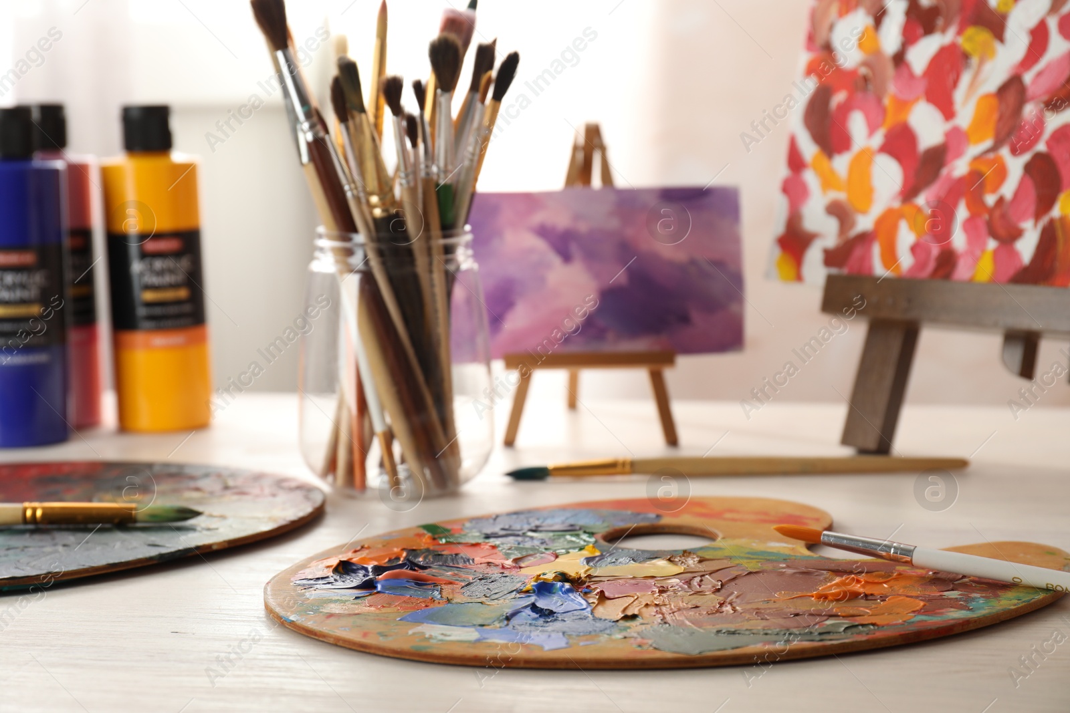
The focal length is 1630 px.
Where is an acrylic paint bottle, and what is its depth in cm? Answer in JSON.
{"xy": [78, 264], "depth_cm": 94.0}
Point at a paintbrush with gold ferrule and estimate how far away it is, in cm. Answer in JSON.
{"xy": [741, 465], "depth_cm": 81.4}
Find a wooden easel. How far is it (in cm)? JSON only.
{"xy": [592, 358], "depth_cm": 89.8}
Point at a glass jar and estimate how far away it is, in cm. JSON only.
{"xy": [395, 367], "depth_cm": 76.9}
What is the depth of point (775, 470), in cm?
81.4
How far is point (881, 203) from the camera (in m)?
0.853
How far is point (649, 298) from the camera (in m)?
0.894
